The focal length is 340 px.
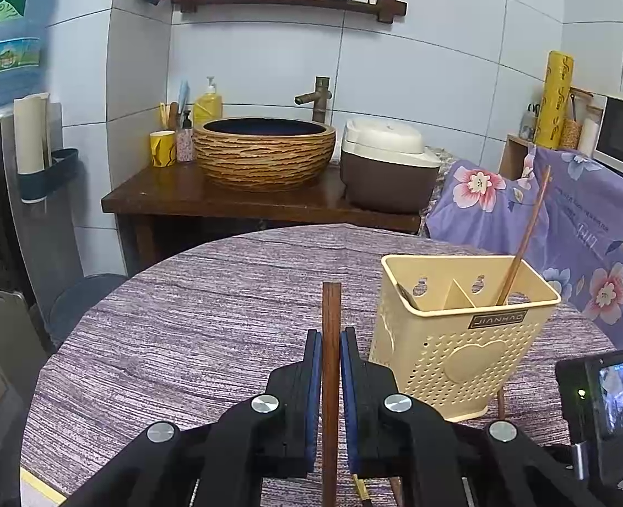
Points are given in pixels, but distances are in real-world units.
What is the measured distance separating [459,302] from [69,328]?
33.62 inches

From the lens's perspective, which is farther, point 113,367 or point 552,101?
point 552,101

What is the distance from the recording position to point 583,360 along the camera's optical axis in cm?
14.5

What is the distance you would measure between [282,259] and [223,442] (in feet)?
1.548

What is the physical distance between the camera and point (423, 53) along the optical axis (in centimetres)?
98.3

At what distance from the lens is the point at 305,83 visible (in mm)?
1041

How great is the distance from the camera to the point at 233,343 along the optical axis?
1.216 ft

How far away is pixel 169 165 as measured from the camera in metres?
0.987

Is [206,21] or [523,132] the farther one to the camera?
[523,132]

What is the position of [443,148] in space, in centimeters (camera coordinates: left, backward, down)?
(-48.8, -115.3, -39.3)

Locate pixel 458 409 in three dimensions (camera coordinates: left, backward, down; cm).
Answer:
(-13.9, -27.8, 15.0)

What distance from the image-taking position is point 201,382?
0.315m

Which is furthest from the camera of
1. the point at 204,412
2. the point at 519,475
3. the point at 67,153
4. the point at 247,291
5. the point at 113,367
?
the point at 67,153

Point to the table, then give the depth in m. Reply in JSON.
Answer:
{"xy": [199, 323], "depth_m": 0.392}

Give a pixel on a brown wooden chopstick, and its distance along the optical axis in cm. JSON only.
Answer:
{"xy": [331, 318], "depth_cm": 11.9}

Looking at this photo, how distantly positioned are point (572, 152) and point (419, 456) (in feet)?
3.725

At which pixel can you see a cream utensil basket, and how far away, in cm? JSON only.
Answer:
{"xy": [463, 331], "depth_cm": 21.3}

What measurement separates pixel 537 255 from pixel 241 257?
2.672 feet

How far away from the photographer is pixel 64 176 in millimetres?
639

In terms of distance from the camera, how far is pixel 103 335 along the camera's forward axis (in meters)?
0.347
